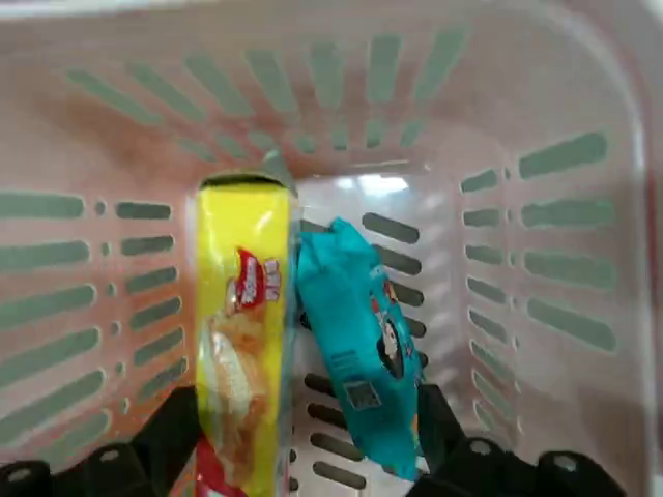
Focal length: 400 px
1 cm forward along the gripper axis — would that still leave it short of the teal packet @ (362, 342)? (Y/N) Y
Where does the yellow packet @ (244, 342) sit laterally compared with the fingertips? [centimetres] It comes to 2.2 cm to the left.
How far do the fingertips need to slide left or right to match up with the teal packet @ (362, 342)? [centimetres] About 2.2 cm to the right.
